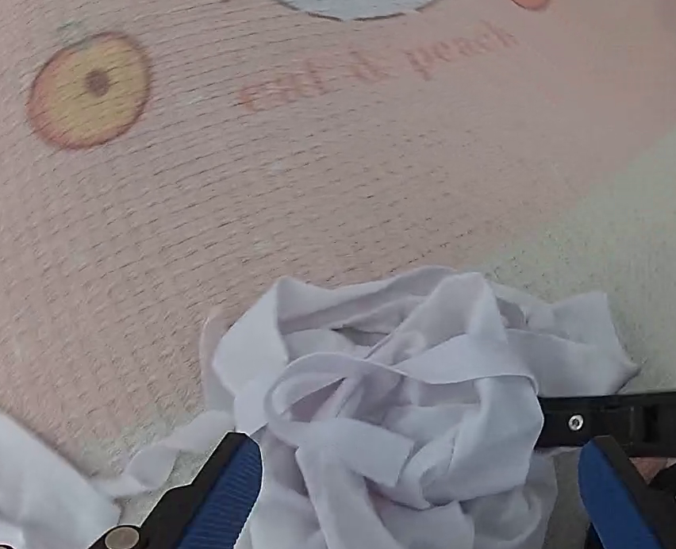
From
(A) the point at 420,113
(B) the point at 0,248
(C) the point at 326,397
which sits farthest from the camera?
(A) the point at 420,113

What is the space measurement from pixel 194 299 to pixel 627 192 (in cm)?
28.0

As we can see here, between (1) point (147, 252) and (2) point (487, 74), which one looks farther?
(2) point (487, 74)

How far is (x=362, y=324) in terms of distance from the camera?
0.675ft

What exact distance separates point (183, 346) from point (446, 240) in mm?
142

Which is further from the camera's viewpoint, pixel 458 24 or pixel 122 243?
pixel 458 24

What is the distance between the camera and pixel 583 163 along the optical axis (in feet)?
0.97

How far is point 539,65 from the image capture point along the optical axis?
0.34 m

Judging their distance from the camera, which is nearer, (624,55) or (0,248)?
(0,248)

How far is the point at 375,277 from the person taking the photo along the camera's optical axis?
23.6cm

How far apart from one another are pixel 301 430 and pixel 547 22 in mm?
402

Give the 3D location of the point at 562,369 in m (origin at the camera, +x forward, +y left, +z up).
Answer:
(0.171, -0.085, -0.036)

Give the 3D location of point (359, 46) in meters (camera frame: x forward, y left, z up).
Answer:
(0.299, -0.009, 0.151)

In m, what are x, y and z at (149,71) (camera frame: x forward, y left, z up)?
(0.249, 0.111, 0.115)

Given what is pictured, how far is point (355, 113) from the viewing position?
284 millimetres

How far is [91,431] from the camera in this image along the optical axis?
18.2cm

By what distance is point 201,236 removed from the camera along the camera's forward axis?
23.5cm

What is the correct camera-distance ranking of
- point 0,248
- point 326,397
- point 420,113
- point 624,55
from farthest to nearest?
point 624,55 > point 420,113 > point 0,248 > point 326,397

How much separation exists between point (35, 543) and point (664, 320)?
1.158 ft

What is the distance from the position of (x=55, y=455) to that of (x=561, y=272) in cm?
26.4

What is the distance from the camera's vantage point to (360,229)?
248 millimetres

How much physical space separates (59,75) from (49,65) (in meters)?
0.01

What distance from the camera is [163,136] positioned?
0.823ft
